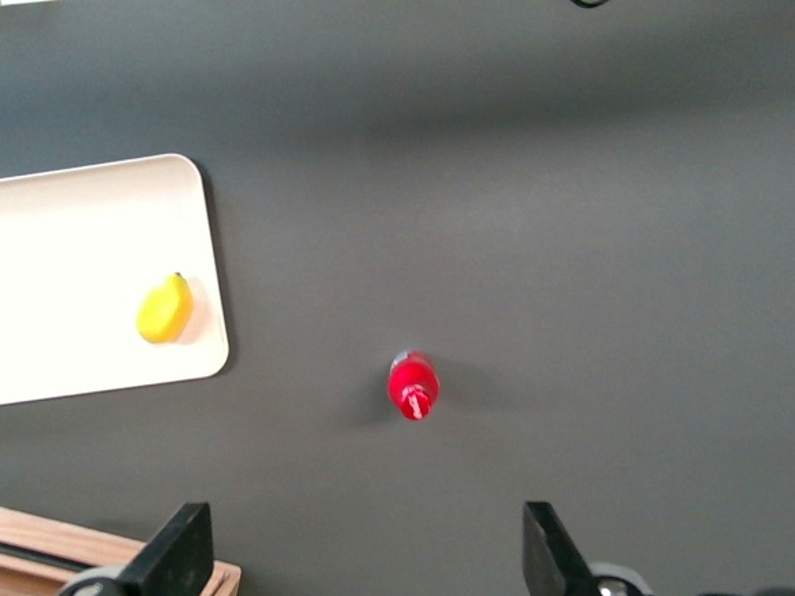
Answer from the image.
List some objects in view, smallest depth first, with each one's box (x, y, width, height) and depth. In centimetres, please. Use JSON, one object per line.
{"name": "red bottle", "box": [387, 352, 52, 68], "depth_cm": 53.9}
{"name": "yellow pear", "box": [137, 272, 57, 71], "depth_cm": 59.8}

